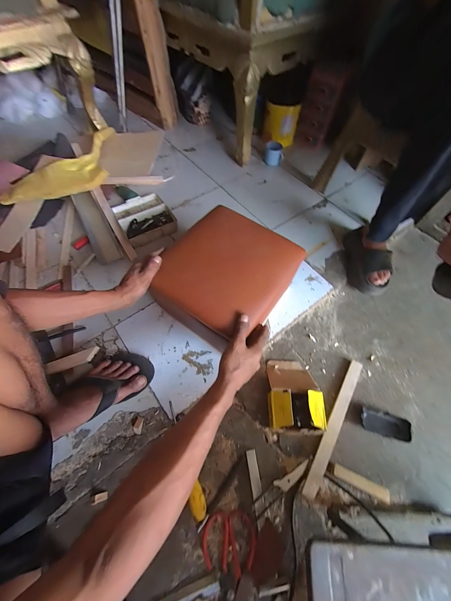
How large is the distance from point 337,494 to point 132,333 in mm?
593

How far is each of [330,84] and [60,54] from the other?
0.899m

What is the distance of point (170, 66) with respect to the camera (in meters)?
0.971

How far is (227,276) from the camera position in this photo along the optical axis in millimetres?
498

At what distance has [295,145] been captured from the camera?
3.464 ft

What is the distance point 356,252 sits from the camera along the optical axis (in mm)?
726

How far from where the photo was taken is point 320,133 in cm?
99.0

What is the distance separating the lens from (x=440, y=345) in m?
0.622

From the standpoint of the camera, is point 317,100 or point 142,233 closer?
point 142,233

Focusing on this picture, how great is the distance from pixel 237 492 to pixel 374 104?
1.027 metres

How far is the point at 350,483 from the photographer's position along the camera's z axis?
46.3cm

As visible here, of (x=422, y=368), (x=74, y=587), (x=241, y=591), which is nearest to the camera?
(x=74, y=587)

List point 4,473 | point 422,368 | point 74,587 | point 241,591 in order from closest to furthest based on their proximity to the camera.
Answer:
point 74,587 → point 4,473 → point 241,591 → point 422,368

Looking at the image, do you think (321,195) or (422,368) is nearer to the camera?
(422,368)

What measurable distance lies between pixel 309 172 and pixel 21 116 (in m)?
1.222

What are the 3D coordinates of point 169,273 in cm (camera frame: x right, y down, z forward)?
(-12.0, -5.8, 49.3)

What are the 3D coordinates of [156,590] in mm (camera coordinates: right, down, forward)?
(-122, 512, 408)

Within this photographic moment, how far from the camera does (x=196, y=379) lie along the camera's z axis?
1.864ft

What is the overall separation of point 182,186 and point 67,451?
2.998ft

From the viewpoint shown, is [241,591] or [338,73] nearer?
[241,591]

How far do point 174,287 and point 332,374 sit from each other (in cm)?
46.0

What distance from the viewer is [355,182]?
934 mm

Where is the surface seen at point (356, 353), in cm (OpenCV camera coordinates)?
(36.0, 14.5, 61.8)
